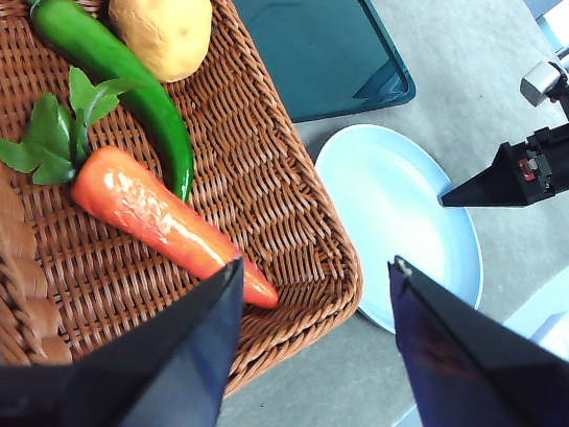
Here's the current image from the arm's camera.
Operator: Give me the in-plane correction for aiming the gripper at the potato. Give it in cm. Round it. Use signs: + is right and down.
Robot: [-10, -7]
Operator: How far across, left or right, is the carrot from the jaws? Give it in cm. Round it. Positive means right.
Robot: -9
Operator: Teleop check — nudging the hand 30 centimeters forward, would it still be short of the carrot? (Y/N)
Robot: N
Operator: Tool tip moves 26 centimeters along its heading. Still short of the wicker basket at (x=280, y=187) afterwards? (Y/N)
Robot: N
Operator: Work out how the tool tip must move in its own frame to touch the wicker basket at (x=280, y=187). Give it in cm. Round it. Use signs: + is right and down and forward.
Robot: [-3, 5, 19]
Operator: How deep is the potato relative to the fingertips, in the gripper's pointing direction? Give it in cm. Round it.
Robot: 20
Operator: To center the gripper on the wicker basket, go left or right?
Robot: left
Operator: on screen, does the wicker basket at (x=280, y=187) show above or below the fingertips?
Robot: above
